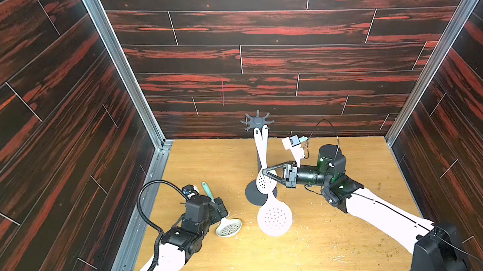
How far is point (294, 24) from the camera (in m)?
0.806
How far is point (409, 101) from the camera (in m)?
1.046
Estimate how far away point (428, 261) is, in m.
0.431
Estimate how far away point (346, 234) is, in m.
0.922
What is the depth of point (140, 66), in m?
0.935
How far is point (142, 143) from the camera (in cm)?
110.1
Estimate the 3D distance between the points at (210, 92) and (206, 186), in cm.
40.3
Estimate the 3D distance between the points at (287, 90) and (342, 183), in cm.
53.8
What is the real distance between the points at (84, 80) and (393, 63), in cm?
108.9
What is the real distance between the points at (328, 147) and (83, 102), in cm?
75.0
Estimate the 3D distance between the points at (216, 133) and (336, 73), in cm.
63.3
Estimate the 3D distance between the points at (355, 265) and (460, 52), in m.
0.827
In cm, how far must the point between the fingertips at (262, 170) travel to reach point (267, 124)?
13.9
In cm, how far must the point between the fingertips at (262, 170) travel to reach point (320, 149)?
18.5
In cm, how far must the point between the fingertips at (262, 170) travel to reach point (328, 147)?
20.2
